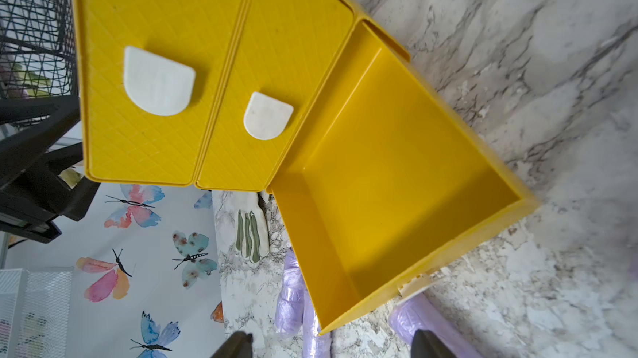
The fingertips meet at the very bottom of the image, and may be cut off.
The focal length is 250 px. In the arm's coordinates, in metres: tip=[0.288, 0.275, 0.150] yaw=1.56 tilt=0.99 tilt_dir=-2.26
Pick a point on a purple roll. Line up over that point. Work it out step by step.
Purple roll: pixel (414, 314)
Spot straight below the gripper: (471, 291)
Gap right in the picture ≈ -0.031 m
Gap up in the picture ≈ -0.017 m
Picture right, in the arm's axes = (cos(yaw), sin(yaw)) = (cos(1.56), sin(1.56)) = (0.011, 1.000)
Picture up, in the arm's axes = (-sin(yaw), cos(yaw)) = (-1.000, 0.011)
Move = gap right * picture right + gap up * picture up = -0.031 * (0.011, 1.000) + (-0.017) * (-1.000, 0.011) = (0.017, -0.031) m
Goal = tip + move = (0.288, 0.275) + (0.017, -0.031) = (0.305, 0.244) m
Distance to move = sqrt(0.017^2 + (-0.031)^2) = 0.035 m
Lined up to begin with (within 0.02 m)? 0.035 >= 0.02, so no
